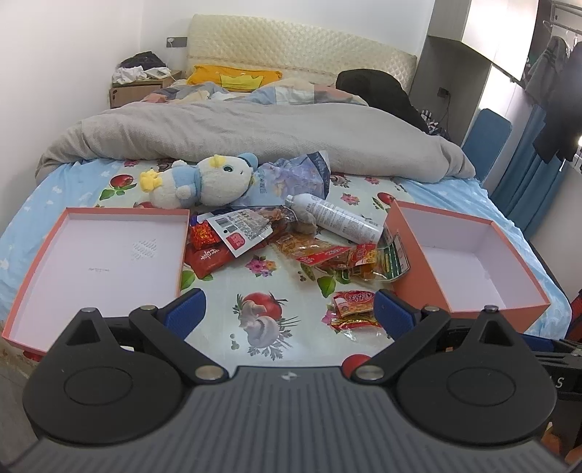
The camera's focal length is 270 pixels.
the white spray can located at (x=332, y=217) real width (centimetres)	5.6
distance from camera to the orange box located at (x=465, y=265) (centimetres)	61.0
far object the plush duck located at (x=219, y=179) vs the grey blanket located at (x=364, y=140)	grey blanket
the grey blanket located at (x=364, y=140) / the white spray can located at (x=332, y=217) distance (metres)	0.462
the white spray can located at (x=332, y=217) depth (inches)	23.3
